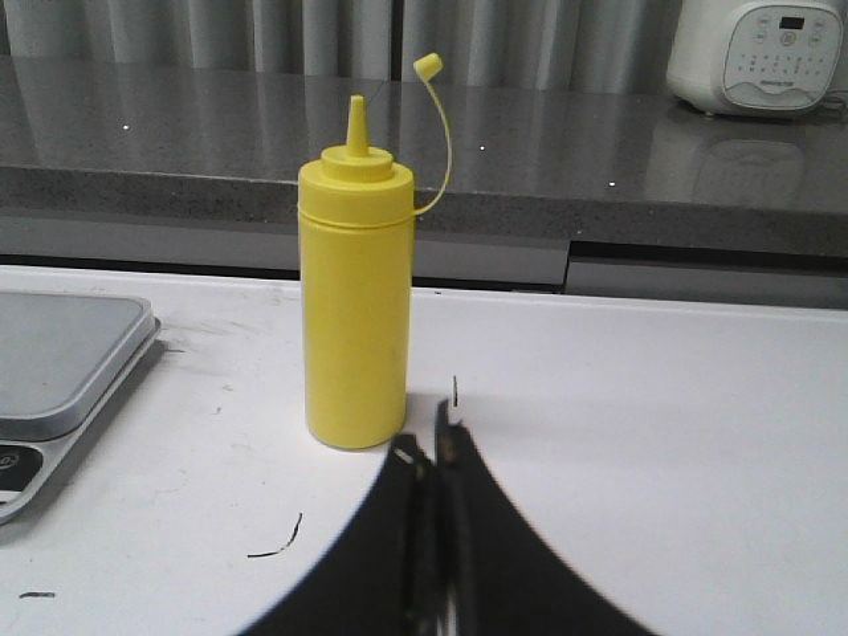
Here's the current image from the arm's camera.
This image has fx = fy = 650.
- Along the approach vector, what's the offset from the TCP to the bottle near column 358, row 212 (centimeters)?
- 22.1 cm
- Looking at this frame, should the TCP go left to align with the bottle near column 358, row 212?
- yes
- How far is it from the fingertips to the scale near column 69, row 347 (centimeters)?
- 37.1 cm
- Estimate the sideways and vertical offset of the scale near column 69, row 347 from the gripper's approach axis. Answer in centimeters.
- left 22.5 cm and down 10.1 cm
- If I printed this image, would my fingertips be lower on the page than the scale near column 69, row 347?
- yes
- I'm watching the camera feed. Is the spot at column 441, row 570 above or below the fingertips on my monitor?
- below
